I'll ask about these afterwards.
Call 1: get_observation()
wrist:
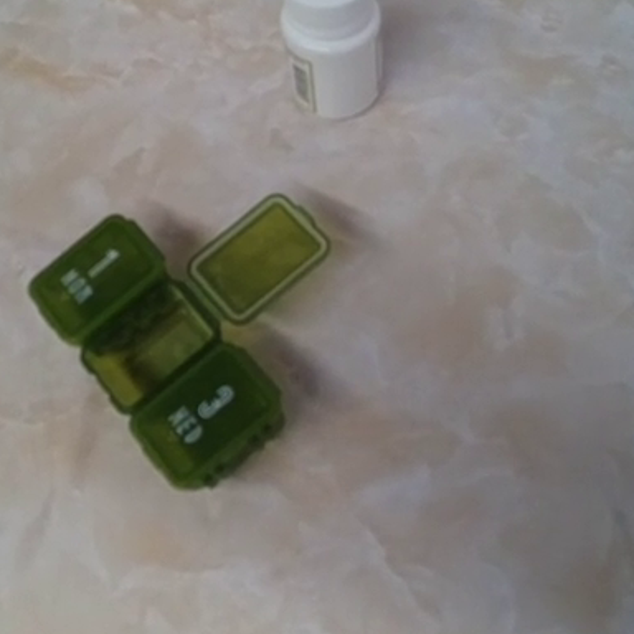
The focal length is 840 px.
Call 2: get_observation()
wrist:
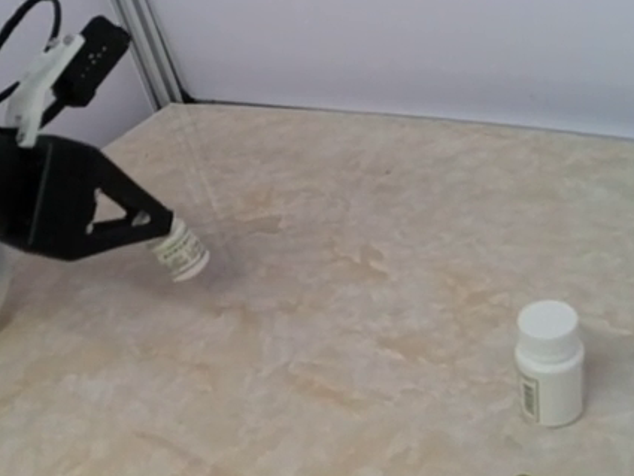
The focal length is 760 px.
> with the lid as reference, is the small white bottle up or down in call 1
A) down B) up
B
